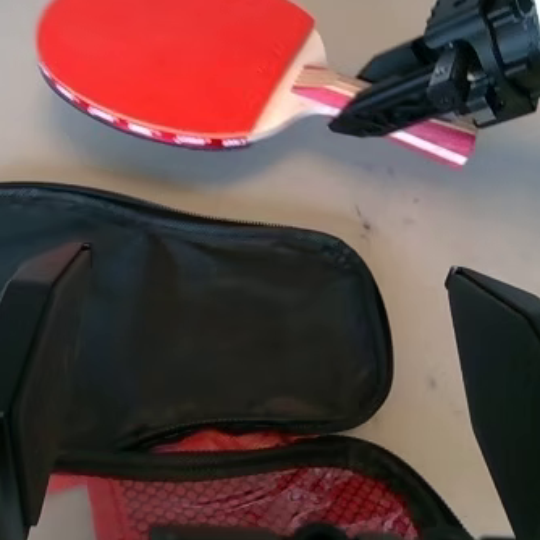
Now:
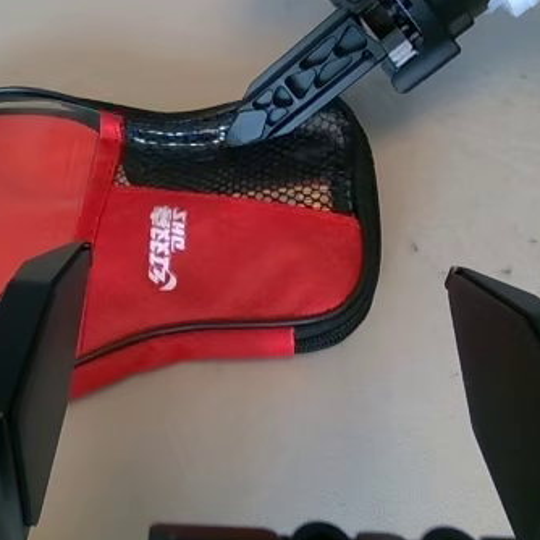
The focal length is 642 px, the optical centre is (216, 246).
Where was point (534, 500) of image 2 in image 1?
on the gripper
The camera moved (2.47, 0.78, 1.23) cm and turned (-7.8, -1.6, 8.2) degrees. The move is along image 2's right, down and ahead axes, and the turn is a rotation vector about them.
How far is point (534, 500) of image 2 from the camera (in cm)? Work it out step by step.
Same point in image 1: it moves with the camera, so can't triangulate
Depth by eye: about 9.2 cm
